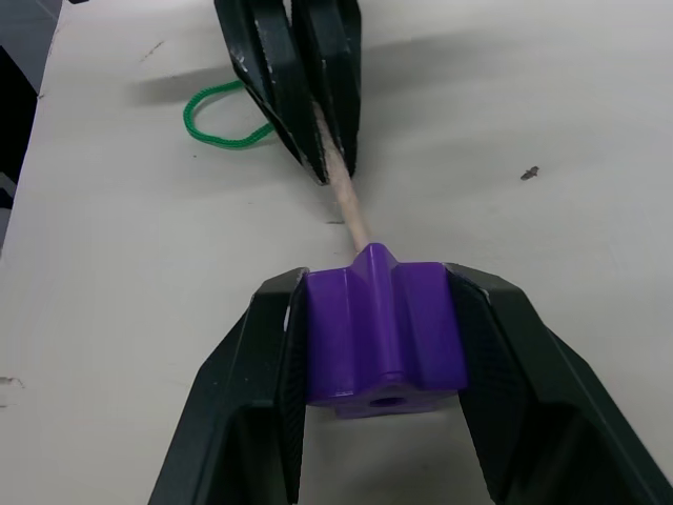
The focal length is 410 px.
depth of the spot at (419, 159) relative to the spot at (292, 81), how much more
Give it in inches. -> 1.1 inches
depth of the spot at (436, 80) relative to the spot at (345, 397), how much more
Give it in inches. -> 2.7 inches
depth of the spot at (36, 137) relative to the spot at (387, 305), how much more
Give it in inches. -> 2.9 inches
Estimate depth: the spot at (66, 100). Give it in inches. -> 6.3 inches
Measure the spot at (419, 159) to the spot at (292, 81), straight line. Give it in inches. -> 1.9 inches
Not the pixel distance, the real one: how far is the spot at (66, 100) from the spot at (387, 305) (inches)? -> 6.2 inches
